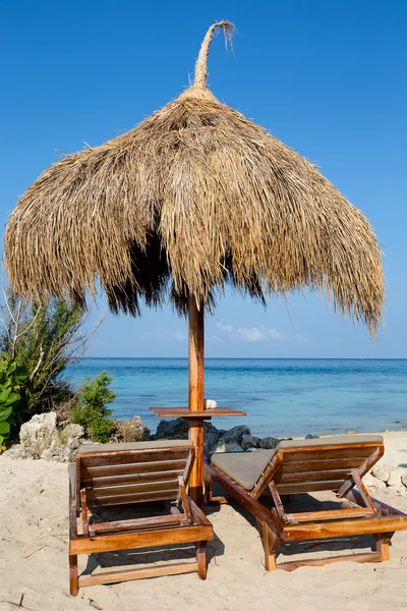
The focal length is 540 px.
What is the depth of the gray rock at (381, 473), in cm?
511.3
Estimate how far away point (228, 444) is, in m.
6.613
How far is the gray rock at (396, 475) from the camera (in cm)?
504.3
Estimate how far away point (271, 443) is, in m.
6.533
